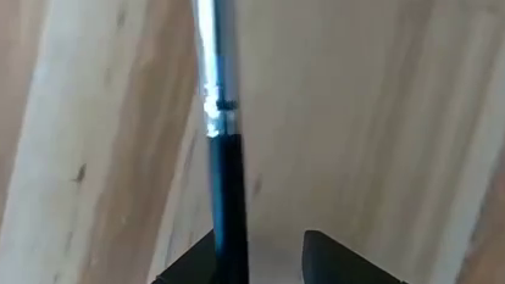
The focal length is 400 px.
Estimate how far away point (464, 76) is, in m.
0.11
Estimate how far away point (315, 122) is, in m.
0.11
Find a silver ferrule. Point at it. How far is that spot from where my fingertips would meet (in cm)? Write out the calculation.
Where the fingertips would meet: at (272, 249), depth ~ 11.0 cm
Silver ferrule: at (223, 49), depth ~ 10.6 cm
Forward = object depth - fingertip depth = 10.6 - 11.0 = -0.4 cm
Right of the fingertips ~ -1.3 cm
Down from the fingertips ~ -5.4 cm
Straight-line distance = sqrt(forward**2 + right**2 + down**2) = sqrt((-0.4)**2 + (-1.3)**2 + (-5.4)**2) = 5.6 cm
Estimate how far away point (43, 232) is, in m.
0.11
